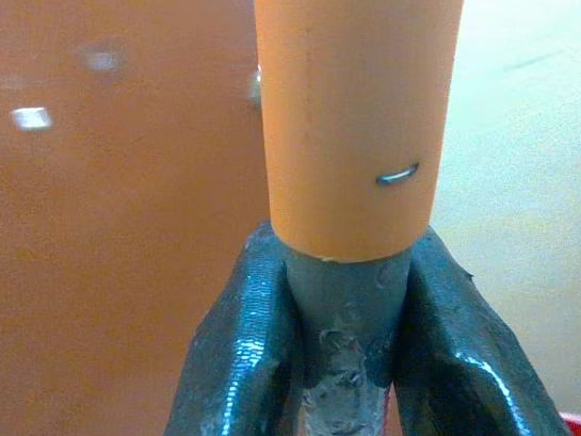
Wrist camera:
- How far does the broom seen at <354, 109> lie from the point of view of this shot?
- Approximately 0.053 m
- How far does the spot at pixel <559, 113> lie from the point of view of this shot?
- Approximately 0.613 m
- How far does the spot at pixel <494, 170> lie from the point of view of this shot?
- Approximately 0.643 m
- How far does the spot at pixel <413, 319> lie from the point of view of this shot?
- Approximately 0.068 m
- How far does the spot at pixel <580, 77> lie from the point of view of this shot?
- Approximately 0.596 m
